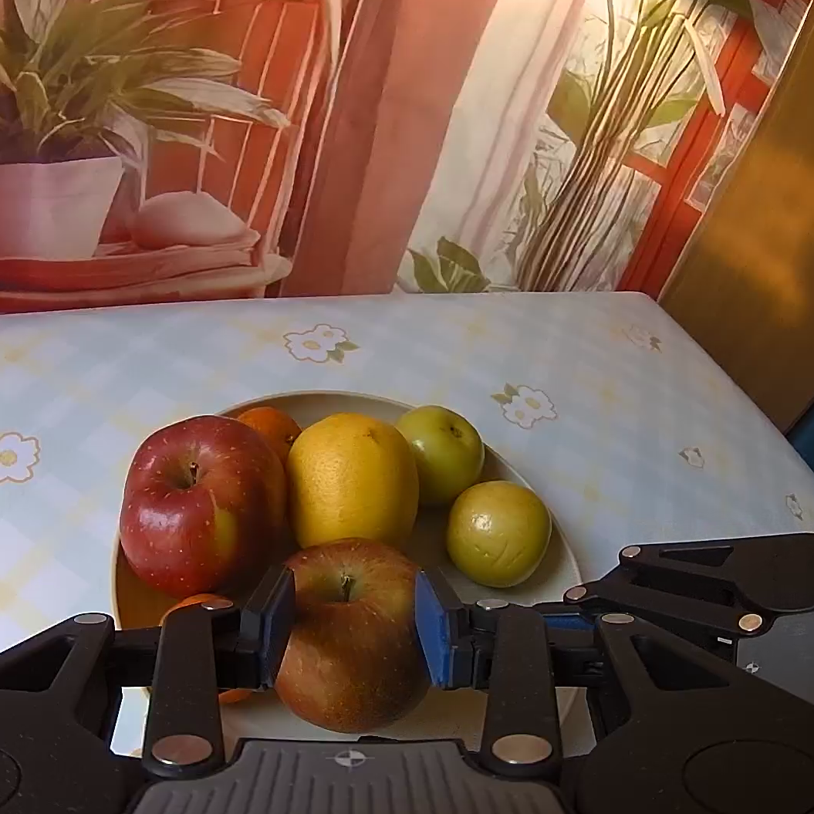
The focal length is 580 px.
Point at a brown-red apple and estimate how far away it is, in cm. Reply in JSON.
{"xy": [352, 640], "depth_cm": 15.4}
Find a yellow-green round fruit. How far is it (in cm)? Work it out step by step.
Pixel: (498, 531)
Edge pixels: (489, 587), (507, 482)
Span in pixels = √((507 - 489)² + (587 - 482)²) = 107 px
True span ≈ 4.6 cm
Depth = focal length · true span / span in pixels = 580 · 4.6 / 107 = 24.9 cm
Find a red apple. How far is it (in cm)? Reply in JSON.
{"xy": [197, 504], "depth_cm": 18.6}
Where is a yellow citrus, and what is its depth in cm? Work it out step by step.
Pixel: (352, 481)
Edge pixels: (289, 480), (419, 478)
Span in pixels = √((419 - 289)² + (480 - 478)²) = 130 px
True span ≈ 5.1 cm
Depth = focal length · true span / span in pixels = 580 · 5.1 / 130 = 22.8 cm
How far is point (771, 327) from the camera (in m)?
0.627
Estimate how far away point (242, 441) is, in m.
0.205
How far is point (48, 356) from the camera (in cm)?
29.7
